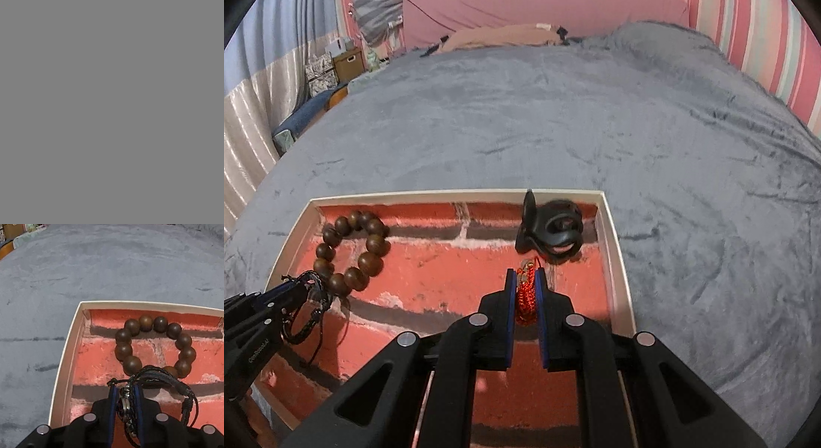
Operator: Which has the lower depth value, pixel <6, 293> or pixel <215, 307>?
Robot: pixel <215, 307>
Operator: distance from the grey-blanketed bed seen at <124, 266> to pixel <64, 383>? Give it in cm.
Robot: 29.2 cm
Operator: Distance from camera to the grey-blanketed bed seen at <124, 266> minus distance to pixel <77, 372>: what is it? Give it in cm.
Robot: 16.9 cm
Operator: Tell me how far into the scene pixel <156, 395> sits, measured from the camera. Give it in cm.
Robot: 14.1 cm
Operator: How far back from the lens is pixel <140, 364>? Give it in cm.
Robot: 15.0 cm
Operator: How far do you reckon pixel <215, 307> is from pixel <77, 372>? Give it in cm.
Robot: 25.2 cm
